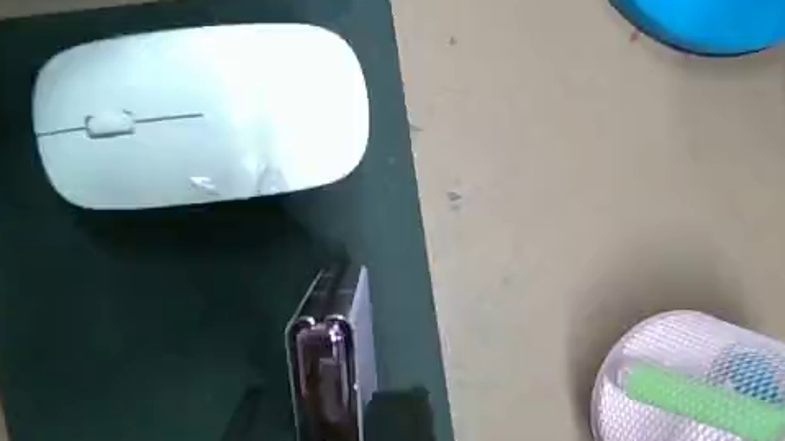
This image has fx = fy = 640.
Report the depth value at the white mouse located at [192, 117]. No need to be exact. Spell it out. eight inches
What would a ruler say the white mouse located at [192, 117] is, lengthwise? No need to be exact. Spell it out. four inches
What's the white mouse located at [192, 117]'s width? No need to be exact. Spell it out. two inches
